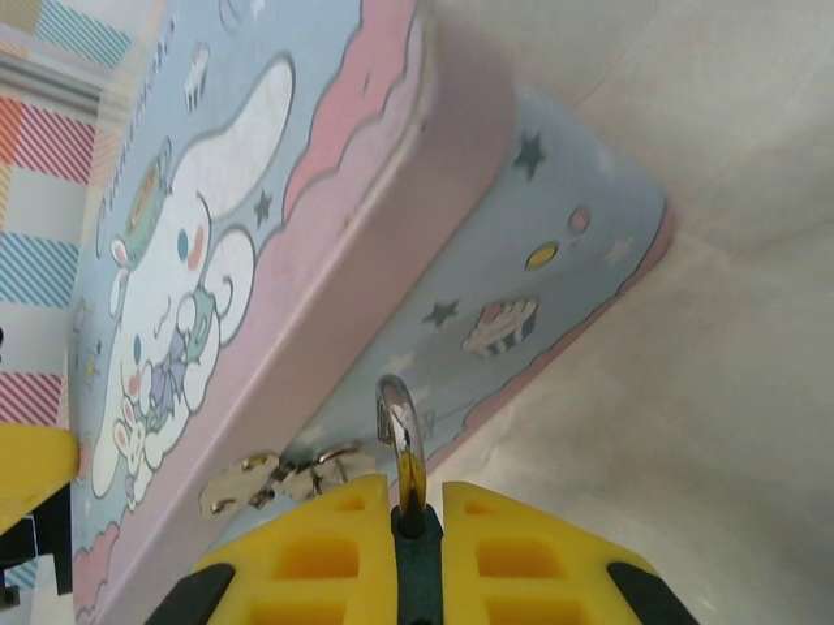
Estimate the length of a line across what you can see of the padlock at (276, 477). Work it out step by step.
Real span ≈ 3.7 cm
Opposite edges: (201, 492), (374, 459)
Span in pixels = √((374 − 201)² + (492 − 459)²) = 176 px
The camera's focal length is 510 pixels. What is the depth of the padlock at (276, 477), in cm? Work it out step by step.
Distance = focal length × real span ÷ span in pixels = 510 × 3.7 ÷ 176 = 10.7 cm
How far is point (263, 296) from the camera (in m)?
0.079
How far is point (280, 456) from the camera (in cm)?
9.8
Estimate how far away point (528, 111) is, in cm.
6.6
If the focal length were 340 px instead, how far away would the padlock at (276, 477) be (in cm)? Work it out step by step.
Distance = focal length × real span ÷ span in pixels = 340 × 3.7 ÷ 176 = 7.1 cm
